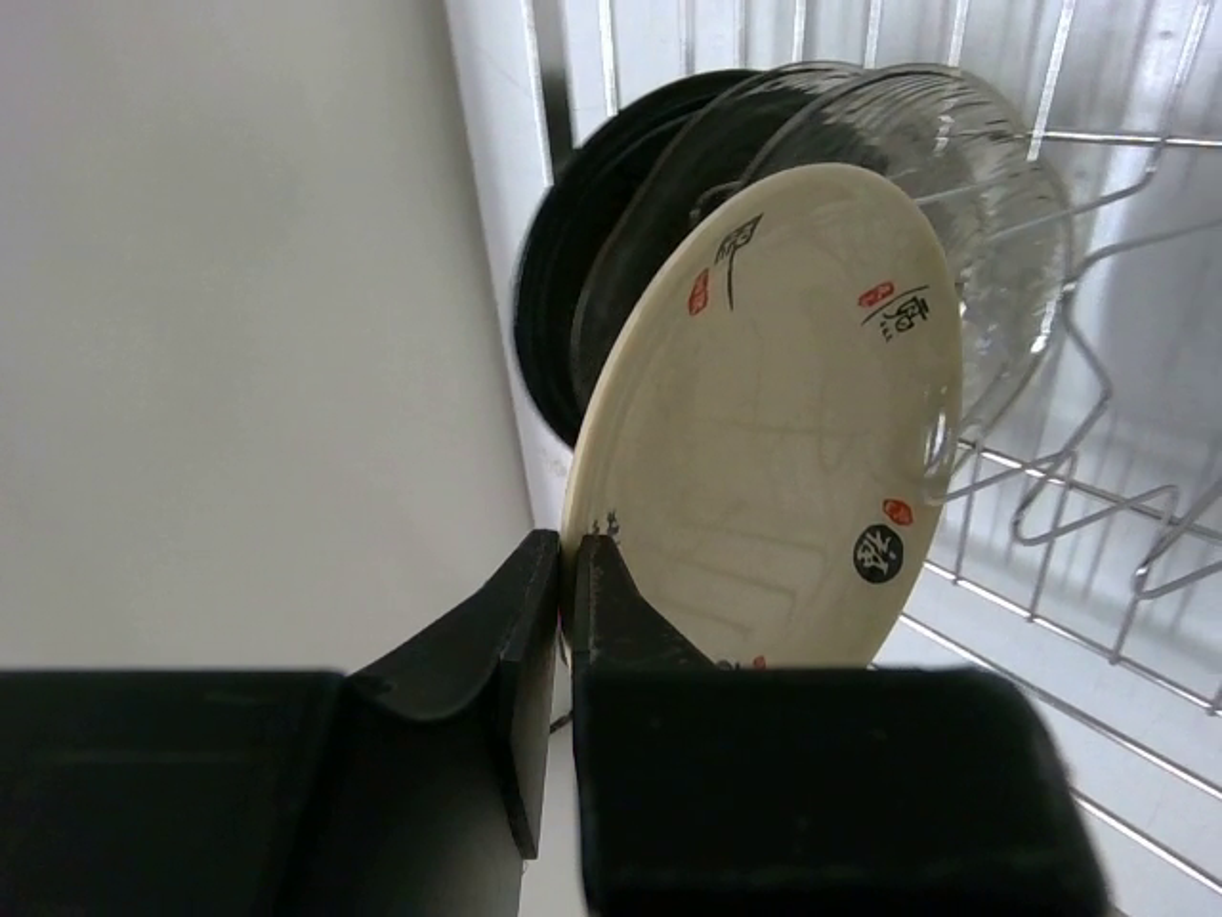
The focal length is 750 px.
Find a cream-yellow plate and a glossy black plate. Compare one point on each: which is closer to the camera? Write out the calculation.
Cream-yellow plate: pixel (783, 421), depth ≈ 18.0 cm
Glossy black plate: pixel (554, 287), depth ≈ 24.5 cm
Depths: 18.0 < 24.5
Answer: cream-yellow plate
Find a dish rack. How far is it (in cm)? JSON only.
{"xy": [1127, 554], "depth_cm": 26.9}
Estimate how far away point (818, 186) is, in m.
0.148
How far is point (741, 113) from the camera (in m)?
0.220
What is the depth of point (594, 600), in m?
0.104
